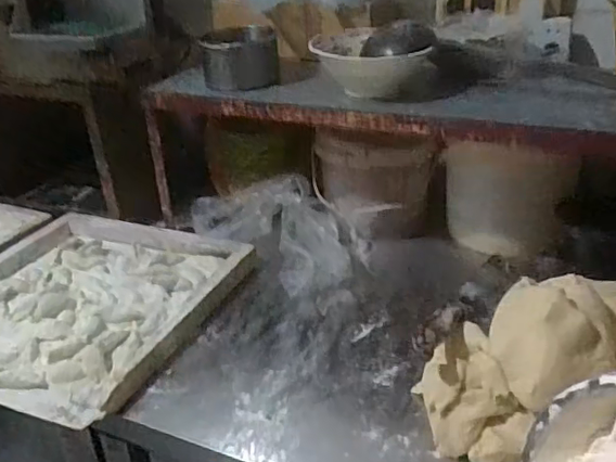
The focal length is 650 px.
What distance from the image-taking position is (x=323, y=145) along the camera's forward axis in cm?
120.4

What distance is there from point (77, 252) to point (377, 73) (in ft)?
2.238

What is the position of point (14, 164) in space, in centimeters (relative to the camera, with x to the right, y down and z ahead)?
(-67.9, -15.4, 149.4)

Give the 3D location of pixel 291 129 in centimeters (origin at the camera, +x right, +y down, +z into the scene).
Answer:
(-3.3, -19.7, 125.3)

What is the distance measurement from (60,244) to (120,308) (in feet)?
1.008

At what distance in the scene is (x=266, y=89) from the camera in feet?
3.784

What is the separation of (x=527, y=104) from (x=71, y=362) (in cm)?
81.7

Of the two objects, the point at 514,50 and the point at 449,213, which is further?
the point at 449,213

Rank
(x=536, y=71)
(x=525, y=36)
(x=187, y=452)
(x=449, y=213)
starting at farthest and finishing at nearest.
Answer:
(x=449, y=213) > (x=525, y=36) > (x=536, y=71) > (x=187, y=452)

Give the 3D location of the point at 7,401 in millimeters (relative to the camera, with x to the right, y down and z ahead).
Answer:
(-430, 244, 922)

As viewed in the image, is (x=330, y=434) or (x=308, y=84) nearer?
(x=330, y=434)

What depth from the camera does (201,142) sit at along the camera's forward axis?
4.363 feet

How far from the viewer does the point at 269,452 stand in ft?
2.642

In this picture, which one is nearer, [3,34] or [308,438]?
[308,438]

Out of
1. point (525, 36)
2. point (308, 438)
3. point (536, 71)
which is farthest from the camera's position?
point (525, 36)

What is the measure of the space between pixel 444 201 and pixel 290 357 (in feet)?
1.493

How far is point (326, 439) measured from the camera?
810 millimetres

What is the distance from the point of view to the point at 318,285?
111.7 centimetres

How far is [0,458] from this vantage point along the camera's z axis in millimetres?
1639

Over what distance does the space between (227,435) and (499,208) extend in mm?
649

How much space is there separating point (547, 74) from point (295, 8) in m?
0.458

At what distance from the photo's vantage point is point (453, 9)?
3.925 ft

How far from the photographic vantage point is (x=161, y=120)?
3.969 ft
